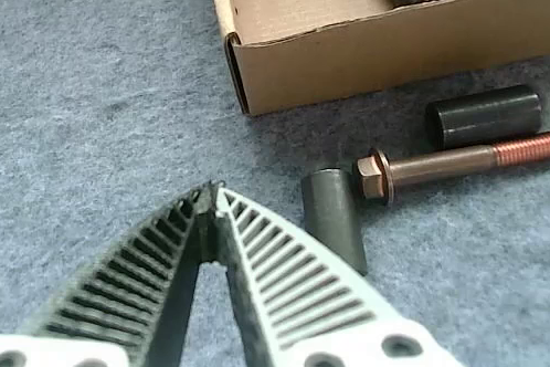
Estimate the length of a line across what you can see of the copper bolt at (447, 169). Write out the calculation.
Real size ≈ 6.5 cm
Opposite edges: (359, 179), (541, 160)
Size in the image = sqrt((541 - 359)^2 + (179 - 160)^2) = 183 px
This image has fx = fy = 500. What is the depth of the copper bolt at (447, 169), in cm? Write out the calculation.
Distance = focal length * real size / size in the image = 500 * 6.5 / 183 = 17.8 cm
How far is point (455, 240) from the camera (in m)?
0.168
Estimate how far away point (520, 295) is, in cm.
15.7
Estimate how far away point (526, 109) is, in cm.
17.0
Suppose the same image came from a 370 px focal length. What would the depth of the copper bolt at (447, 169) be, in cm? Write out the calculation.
Distance = focal length * real size / size in the image = 370 * 6.5 / 183 = 13.1 cm
